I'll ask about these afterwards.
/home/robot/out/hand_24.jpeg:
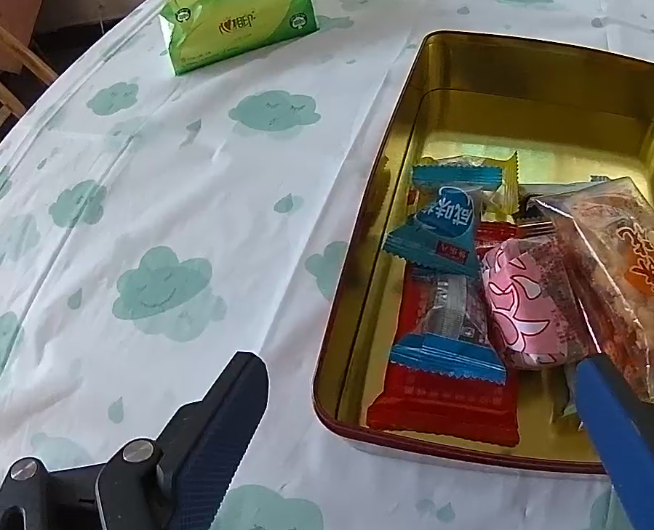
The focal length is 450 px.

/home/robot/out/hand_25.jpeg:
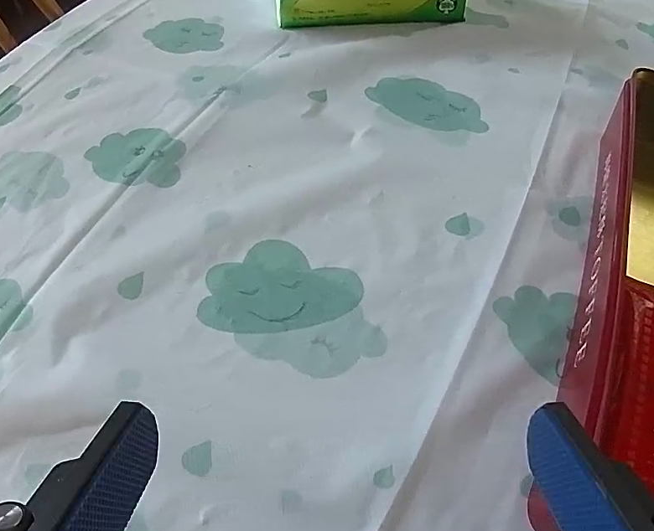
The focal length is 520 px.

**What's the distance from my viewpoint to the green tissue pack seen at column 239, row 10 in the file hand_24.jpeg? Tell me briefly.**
Its depth is about 33 centimetres.

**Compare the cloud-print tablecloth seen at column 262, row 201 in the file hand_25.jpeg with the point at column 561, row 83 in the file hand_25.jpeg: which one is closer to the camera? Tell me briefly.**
It's the cloud-print tablecloth seen at column 262, row 201 in the file hand_25.jpeg.

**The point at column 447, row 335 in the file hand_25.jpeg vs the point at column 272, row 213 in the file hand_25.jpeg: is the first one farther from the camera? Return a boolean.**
false

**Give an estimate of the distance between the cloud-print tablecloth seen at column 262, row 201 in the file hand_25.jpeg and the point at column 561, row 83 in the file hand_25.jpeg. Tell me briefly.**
Just about 21 centimetres.

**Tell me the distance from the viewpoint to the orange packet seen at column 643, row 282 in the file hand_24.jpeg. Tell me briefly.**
Estimated at 13 centimetres.

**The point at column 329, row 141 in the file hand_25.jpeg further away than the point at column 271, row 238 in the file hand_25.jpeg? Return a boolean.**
true

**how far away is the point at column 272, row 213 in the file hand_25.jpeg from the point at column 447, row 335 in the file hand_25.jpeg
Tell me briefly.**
Just about 10 centimetres.

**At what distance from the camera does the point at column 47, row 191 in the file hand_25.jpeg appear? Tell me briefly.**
Somewhere near 25 centimetres.

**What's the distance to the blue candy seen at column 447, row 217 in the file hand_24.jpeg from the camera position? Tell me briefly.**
About 18 centimetres from the camera.

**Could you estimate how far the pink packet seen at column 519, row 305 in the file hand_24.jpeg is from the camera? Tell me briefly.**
15 centimetres or so.

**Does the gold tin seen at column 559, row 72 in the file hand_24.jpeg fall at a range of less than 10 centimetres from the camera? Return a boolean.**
false

